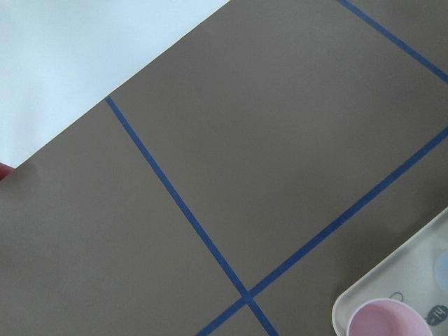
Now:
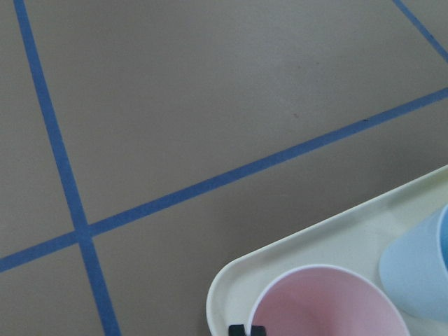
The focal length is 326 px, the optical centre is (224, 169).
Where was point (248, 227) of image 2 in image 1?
[342, 269]
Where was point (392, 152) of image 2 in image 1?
[427, 186]
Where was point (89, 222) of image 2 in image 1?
[247, 289]
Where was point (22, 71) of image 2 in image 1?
[169, 203]
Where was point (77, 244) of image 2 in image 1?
[246, 305]
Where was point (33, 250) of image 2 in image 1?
[224, 313]
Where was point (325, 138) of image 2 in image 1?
[376, 190]
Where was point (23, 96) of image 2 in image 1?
[177, 220]
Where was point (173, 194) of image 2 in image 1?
[290, 259]
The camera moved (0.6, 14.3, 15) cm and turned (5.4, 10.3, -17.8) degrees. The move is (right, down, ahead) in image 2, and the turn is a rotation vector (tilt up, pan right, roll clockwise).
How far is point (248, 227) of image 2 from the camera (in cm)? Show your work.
In image 1: (342, 269)
Lens distortion: small
Without the rotation = (342, 269) rotated by (-5.4, -10.3, 17.8) degrees = (243, 321)
Disparity in y = 321 - 227 = 94 px
Pixels from centre = 321 - 169 = 152 px
Depth = (focal length · move down - pixels from centre · move ahead) / disparity = (326 · 14.3 - 152 · 15) / 94 = (4661.8 - 2280) / 94 = 2381.8 / 94 = 25.3 cm
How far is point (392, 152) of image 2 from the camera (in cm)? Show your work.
In image 1: (427, 186)
Lens distortion: small
Without the rotation = (427, 186) rotated by (-5.4, -10.3, 17.8) degrees = (339, 263)
Disparity in y = 263 - 152 = 111 px
Pixels from centre = 263 - 169 = 94 px
Depth = (focal length · move down - pixels from centre · move ahead) / disparity = (326 · 14.3 - 94 · 15) / 111 = (4661.8 - 1410) / 111 = 3251.8 / 111 = 29.3 cm
